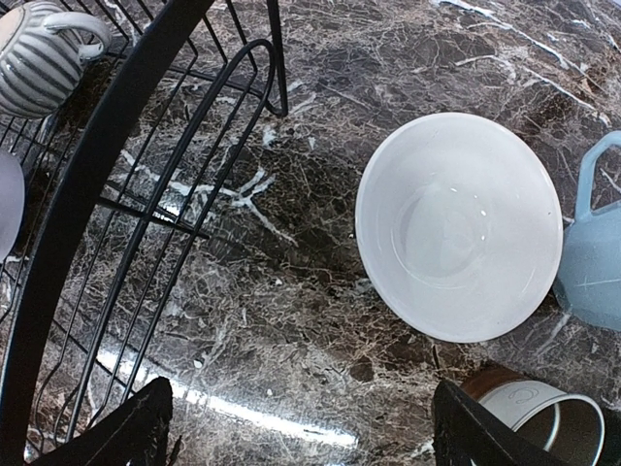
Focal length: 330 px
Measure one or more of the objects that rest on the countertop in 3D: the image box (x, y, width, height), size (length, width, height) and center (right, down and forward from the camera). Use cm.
- white bowl: [355, 113, 208, 230]; [11.1, 11.1, 6.2]; [8.0, -0.1, 17.7] cm

